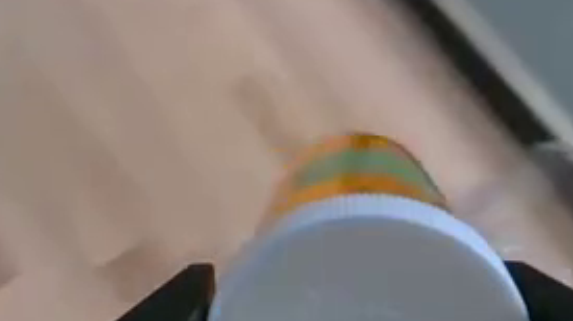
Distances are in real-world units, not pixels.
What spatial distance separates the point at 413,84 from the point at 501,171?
0.285 feet

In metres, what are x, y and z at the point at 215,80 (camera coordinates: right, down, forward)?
(-0.049, -0.055, 0.471)

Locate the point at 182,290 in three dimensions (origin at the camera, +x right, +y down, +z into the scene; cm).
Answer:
(-1.5, 1.8, 9.4)

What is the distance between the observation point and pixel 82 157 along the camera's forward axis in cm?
43.9

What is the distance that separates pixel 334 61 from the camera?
1.587ft

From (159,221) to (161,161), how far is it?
42 mm

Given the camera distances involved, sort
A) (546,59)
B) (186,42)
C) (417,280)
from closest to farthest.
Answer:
1. (417,280)
2. (186,42)
3. (546,59)

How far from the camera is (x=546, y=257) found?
426 millimetres

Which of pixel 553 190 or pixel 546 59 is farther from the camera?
pixel 546 59

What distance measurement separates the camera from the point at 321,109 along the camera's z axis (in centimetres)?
46.6

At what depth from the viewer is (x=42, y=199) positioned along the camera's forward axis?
0.42m

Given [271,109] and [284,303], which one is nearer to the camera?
[284,303]

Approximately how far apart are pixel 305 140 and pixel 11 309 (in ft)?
0.69

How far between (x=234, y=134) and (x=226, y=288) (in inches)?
14.48

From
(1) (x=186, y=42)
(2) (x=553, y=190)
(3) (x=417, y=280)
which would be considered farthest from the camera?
(1) (x=186, y=42)

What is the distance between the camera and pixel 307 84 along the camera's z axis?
0.47 m

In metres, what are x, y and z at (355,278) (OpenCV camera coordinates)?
(0.009, 0.015, 0.087)

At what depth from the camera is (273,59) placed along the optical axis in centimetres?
48.1

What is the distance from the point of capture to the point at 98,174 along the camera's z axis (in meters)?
0.43

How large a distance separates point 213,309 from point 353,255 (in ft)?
0.07

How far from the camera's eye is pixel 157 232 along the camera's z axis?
420 millimetres

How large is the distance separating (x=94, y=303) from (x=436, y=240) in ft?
1.14

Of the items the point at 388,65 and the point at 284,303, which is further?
the point at 388,65
